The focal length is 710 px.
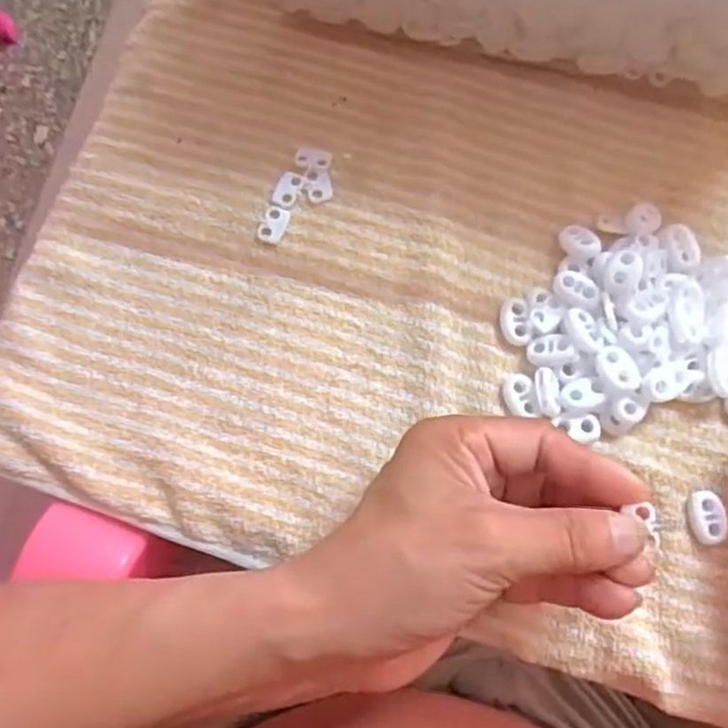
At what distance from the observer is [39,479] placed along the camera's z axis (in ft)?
1.048

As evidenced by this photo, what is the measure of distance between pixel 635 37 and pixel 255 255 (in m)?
0.199

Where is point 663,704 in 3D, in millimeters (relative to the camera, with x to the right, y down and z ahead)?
(123, 140, 298)

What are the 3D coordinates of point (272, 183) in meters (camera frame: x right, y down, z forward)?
(-0.045, -0.089, 0.348)

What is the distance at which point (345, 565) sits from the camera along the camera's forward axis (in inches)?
9.51

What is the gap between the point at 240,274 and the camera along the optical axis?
33.8 cm

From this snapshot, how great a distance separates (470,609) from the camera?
23.5 centimetres

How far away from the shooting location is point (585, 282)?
1.067ft

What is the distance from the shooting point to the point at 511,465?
273 mm

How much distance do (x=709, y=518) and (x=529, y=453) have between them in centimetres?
10.0

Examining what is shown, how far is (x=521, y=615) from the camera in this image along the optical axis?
1.004 feet

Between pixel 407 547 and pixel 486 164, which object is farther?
pixel 486 164

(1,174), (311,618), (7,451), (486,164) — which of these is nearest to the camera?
(311,618)

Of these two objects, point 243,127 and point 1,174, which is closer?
point 243,127

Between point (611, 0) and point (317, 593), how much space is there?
267mm

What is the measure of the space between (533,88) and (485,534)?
23.9cm

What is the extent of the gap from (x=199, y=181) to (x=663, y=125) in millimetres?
233

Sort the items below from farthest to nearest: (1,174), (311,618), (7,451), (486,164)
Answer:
(1,174)
(486,164)
(7,451)
(311,618)

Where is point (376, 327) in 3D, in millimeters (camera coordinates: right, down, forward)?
(6, -17, 333)

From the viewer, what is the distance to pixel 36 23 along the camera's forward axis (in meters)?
0.962

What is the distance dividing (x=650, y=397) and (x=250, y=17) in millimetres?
276

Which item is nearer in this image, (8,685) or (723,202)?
(8,685)

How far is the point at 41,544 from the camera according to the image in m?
0.312
